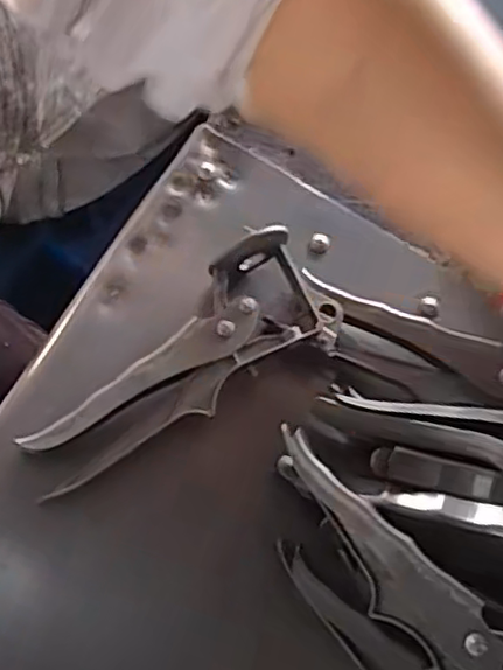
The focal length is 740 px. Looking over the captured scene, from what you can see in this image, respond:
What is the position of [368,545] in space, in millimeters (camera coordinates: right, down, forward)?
(51, 93, 332)

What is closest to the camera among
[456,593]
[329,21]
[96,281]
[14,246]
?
[329,21]

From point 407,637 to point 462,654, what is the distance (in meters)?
0.025

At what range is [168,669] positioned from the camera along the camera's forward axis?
33.9 centimetres

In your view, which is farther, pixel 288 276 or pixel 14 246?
pixel 14 246

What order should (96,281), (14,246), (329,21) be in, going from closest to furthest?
(329,21)
(96,281)
(14,246)

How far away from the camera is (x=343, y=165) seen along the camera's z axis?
269mm

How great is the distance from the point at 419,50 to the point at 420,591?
0.698 ft

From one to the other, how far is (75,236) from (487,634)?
3.164 ft

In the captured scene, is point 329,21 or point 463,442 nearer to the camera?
point 329,21

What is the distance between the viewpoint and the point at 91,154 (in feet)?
3.610

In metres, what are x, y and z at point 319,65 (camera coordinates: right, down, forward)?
(0.021, -0.085, 0.249)

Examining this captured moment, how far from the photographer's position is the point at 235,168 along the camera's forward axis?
43.4 centimetres

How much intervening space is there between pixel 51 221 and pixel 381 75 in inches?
37.94

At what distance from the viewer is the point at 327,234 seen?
1.409 ft

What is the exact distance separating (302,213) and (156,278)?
9.2 cm

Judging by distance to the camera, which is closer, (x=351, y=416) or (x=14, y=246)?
(x=351, y=416)

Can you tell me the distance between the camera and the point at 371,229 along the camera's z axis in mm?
436

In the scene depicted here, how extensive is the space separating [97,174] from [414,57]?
0.945m

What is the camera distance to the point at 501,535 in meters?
0.331

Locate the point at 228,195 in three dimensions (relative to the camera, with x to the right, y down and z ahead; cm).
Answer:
(-1.4, -7.8, 42.8)

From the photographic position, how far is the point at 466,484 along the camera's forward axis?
34.9cm

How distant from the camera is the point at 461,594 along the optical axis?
314 millimetres
